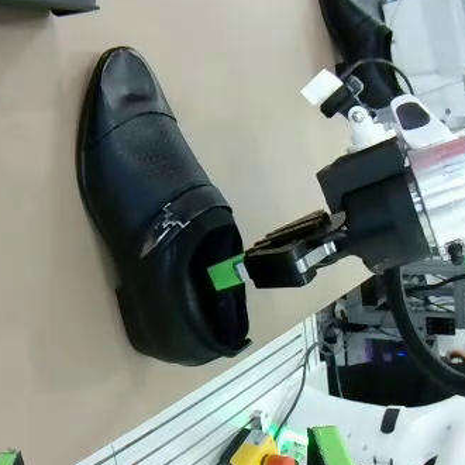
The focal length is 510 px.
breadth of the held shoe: 10.3 centimeters
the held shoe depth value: 38.2 centimeters
